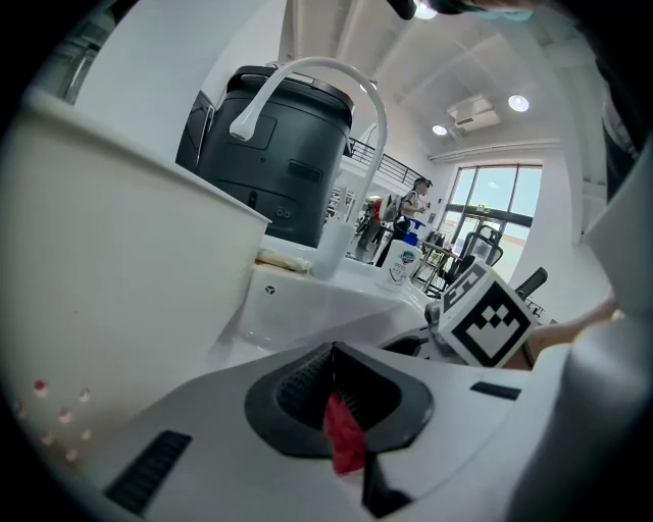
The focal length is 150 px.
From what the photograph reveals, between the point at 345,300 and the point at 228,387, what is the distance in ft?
0.837

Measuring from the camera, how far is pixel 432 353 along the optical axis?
117mm

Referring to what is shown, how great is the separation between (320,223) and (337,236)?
381 millimetres

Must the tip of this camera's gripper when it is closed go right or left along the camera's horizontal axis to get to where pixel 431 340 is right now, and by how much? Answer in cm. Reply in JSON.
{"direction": "right", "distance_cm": 10.0}

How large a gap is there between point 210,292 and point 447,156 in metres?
7.225

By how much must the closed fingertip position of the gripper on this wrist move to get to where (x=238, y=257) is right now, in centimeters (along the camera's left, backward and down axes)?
(10.2, -3.6, -6.1)

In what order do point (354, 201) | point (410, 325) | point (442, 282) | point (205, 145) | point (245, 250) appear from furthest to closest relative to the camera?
point (442, 282), point (205, 145), point (410, 325), point (354, 201), point (245, 250)

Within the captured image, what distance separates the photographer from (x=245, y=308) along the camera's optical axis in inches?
10.00

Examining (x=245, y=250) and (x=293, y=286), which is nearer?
(x=245, y=250)

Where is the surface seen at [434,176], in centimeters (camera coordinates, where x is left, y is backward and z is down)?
(-422.1, -502.8, -357.1)

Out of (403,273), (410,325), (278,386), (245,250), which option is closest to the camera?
(278,386)

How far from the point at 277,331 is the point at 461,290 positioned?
29.4 cm

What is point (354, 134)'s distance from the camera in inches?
173.74

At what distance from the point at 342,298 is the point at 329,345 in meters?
0.189

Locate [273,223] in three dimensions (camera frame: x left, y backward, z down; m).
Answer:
(0.199, -0.525, -0.148)

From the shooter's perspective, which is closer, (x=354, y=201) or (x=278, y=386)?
(x=278, y=386)

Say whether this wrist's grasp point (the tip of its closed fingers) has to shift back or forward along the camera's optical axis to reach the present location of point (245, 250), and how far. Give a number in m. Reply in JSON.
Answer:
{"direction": "forward", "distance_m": 0.049}

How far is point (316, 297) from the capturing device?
0.277 m

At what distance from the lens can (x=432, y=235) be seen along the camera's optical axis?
4.807 m

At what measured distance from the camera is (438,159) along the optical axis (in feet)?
15.100

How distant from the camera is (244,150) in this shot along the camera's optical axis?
0.406 meters

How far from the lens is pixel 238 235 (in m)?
0.129

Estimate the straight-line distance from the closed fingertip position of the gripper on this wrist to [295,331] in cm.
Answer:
20.4

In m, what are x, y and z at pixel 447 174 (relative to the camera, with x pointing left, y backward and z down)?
(-4.459, -4.502, -3.425)

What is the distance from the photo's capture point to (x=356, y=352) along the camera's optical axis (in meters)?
0.088

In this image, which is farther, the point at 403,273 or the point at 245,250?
the point at 403,273

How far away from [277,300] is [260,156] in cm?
47.5
